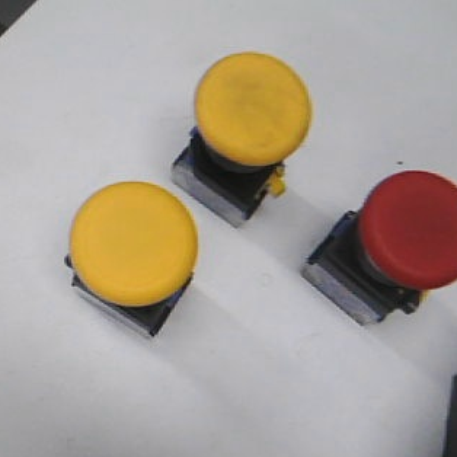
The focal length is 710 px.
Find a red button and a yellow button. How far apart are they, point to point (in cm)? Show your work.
Red button: at (416, 221), depth ≈ 22.7 cm
Yellow button: at (133, 235), depth ≈ 21.5 cm
Offset in the image plane ≈ 8.9 cm
Depth offset = 22.7 − 21.5 = 1.2 cm
Distance = √(offset in the image plane² + depth offset²) = √(8.9² + 1.2²) = 9.0 cm
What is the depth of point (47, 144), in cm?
29.6
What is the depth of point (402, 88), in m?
0.323
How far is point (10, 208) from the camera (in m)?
0.288
